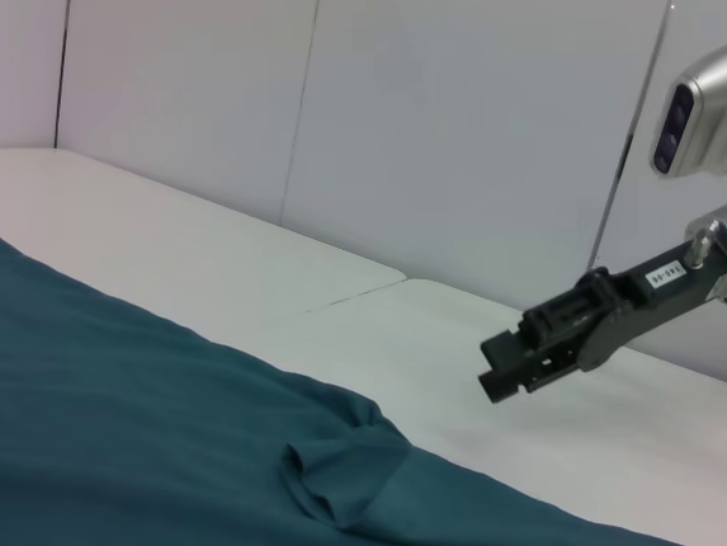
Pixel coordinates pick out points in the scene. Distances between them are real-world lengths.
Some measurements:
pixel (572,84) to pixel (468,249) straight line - 20.4 cm
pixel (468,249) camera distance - 86.2 cm
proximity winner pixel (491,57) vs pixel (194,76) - pixel (491,57)
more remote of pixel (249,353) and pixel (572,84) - pixel (572,84)
